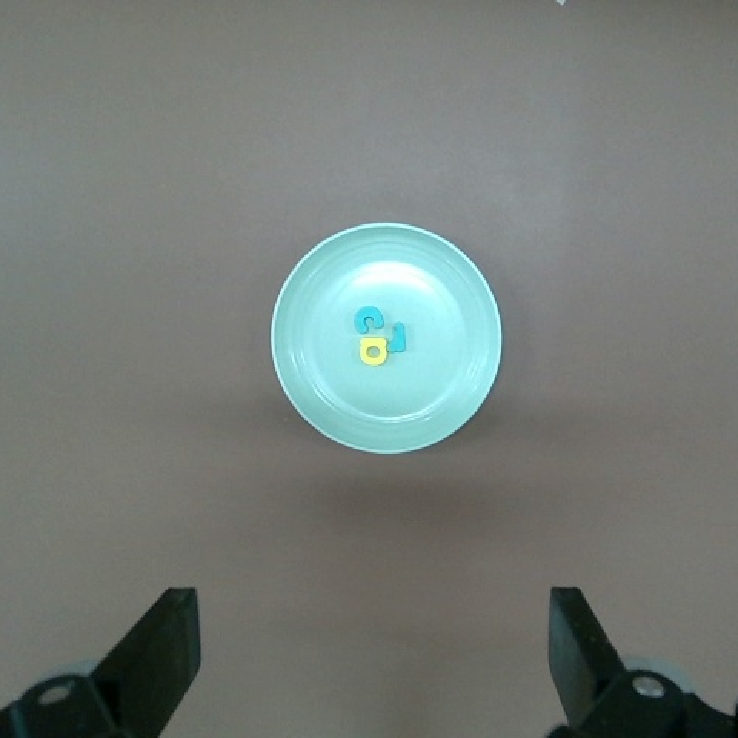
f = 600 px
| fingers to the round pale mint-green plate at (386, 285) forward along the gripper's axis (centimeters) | 37 |
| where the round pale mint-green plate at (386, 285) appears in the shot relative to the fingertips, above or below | above |
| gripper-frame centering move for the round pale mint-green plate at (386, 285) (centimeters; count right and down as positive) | -1, -11 |
